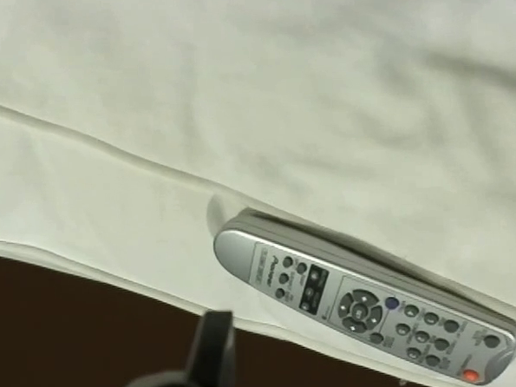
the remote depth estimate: 0.33m.
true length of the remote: 0.16m.
